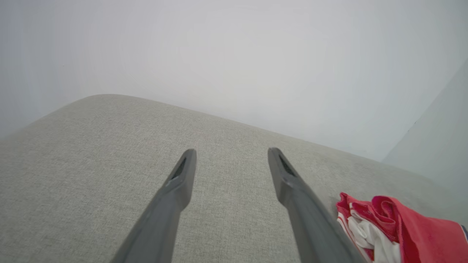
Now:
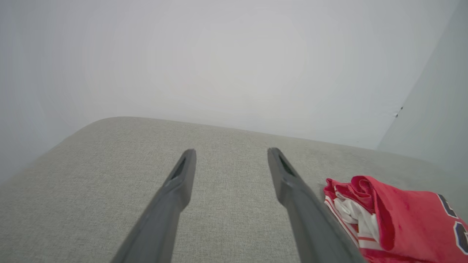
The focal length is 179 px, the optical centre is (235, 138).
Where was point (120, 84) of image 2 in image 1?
[122, 58]
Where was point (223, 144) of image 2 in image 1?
[228, 139]
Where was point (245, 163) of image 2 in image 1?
[250, 164]
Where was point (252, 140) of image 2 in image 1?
[259, 137]
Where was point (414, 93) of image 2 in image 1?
[430, 109]
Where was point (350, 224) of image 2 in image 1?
[364, 249]
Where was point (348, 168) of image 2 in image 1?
[360, 181]
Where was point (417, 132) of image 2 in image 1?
[426, 149]
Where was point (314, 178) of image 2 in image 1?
[325, 189]
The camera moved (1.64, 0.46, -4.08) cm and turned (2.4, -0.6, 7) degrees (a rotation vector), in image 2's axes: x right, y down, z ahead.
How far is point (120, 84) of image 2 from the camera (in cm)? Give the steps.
Match in image 1: (122, 58)
Lens distortion: small
Without the rotation = (122, 58) rotated by (-2.4, 0.6, -7) degrees = (118, 81)
Parallax in y = 81 − 84 = -3 px, too small to triangulate
Depth by eye ≈ 57.0 cm
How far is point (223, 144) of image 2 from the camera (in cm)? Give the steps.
Match in image 1: (228, 139)
Lens distortion: small
Without the rotation = (228, 139) rotated by (-2.4, 0.6, -7) degrees = (230, 147)
Parallax in x = 230 − 223 = 7 px, too small to triangulate
Depth by eye ≈ 39.9 cm
